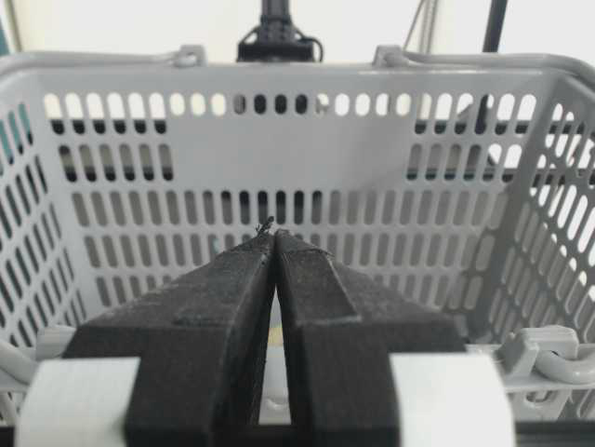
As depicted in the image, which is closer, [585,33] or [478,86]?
[478,86]

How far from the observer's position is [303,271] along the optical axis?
118 millimetres

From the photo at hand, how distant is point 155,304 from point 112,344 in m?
0.016

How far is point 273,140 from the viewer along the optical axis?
0.454 m

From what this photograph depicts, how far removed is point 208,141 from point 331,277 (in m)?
0.355

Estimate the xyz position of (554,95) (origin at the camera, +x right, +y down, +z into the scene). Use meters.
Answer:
(0.194, -0.090, 0.427)

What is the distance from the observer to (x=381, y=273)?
54.2 centimetres

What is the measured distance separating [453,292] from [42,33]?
1.126 metres

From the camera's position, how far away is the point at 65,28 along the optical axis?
4.263 feet

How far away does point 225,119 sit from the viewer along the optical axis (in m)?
0.441

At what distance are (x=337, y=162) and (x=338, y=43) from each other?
965mm

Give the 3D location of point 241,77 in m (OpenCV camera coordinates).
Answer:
(-0.032, -0.100, 0.417)

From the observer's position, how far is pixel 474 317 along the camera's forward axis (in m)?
0.555

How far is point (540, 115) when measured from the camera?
0.441 m

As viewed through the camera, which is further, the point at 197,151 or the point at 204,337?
the point at 197,151

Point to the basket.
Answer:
(140, 206)

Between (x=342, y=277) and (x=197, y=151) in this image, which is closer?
(x=342, y=277)

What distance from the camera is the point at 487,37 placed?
1.397 metres
